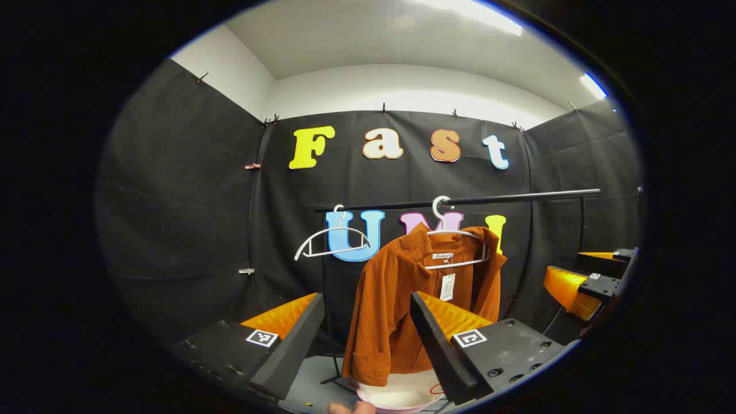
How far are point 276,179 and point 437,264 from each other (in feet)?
3.294

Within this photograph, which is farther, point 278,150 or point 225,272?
point 278,150

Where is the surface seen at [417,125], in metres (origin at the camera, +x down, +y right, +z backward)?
(-0.614, 0.323, -1.033)

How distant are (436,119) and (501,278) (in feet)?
4.100

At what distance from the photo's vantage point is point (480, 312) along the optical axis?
0.327 meters

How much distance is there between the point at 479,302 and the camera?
358 millimetres

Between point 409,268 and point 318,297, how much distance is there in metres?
0.302

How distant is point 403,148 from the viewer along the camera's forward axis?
1034mm

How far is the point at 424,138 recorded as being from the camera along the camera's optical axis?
1.024m

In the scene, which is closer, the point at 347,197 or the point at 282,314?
the point at 282,314

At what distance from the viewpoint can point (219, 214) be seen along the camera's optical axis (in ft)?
2.354

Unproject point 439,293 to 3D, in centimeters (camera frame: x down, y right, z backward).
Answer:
(26.1, 19.8, -42.7)

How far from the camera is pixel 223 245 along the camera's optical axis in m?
0.717

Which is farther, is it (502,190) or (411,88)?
(411,88)

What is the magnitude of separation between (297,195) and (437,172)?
2.697 ft

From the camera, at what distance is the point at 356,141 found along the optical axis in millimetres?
1046

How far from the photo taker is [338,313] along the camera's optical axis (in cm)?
90.8
